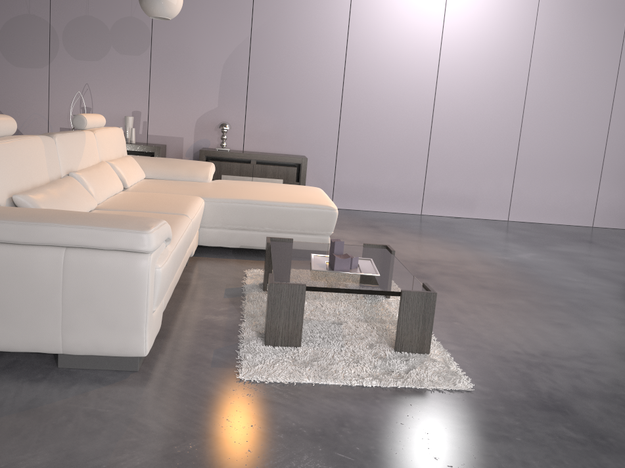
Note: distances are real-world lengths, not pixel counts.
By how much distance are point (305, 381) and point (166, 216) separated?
1.22m

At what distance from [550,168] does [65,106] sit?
17.2 ft

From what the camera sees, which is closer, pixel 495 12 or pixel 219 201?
pixel 219 201

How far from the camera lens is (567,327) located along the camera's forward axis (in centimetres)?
306

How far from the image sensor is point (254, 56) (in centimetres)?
594

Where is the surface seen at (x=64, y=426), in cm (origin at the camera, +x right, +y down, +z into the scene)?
(-73, 57, 173)

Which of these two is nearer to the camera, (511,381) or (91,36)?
(511,381)

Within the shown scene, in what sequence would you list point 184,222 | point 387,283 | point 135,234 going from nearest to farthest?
1. point 135,234
2. point 387,283
3. point 184,222

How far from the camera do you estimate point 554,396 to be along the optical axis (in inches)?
87.8

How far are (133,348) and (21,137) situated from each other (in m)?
1.16

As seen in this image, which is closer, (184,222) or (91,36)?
(184,222)

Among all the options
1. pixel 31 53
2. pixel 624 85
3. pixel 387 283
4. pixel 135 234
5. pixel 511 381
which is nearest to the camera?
pixel 135 234

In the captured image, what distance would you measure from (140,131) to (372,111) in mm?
2453

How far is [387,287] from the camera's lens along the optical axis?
2492 millimetres

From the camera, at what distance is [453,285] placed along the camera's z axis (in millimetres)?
3673

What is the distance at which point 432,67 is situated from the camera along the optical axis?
6132mm

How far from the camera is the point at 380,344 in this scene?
2.54 m

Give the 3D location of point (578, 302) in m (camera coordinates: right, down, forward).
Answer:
(1.60, 0.41, 3.54)

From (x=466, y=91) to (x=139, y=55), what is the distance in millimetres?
3446

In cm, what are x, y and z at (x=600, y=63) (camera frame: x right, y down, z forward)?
(312, -185, 629)

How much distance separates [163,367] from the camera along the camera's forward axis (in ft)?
7.11

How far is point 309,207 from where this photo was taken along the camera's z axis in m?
3.86

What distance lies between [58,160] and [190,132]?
3156 millimetres
